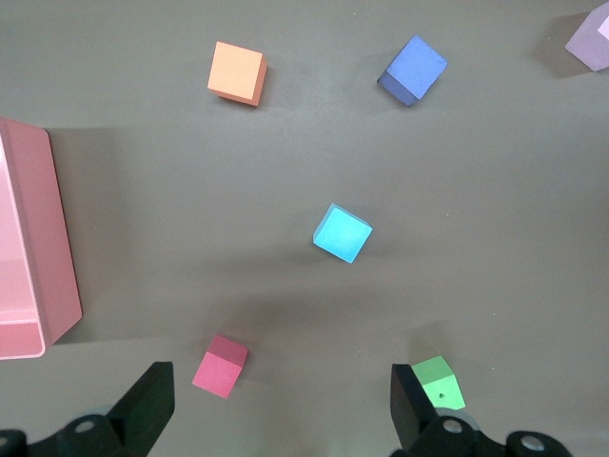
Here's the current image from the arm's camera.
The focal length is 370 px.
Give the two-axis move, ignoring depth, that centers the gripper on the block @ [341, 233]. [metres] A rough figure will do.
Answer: Right 0.06 meters / up 0.03 meters
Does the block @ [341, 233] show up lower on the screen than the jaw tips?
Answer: No
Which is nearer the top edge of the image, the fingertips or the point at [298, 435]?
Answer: The fingertips
